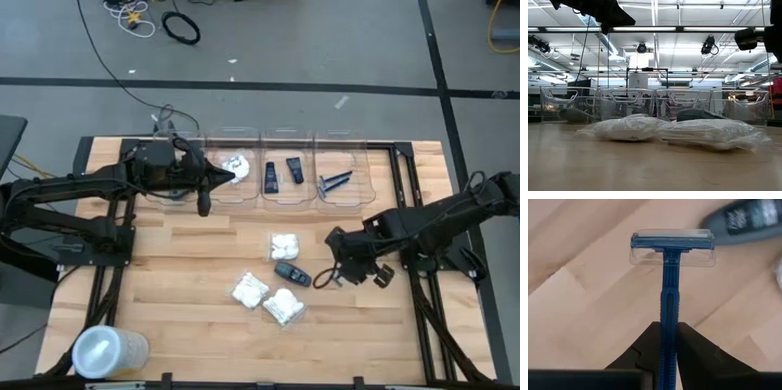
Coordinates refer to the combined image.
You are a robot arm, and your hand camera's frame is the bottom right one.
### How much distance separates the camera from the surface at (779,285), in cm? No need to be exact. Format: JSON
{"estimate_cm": 22}

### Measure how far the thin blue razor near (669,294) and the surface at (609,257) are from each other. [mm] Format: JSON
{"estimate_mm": 117}

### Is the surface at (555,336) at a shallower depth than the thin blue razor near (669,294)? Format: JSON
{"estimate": false}

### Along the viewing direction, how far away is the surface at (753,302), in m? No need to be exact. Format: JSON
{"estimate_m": 0.22}

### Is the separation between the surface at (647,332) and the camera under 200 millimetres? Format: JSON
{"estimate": true}

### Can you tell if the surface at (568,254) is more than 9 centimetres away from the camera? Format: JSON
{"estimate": true}

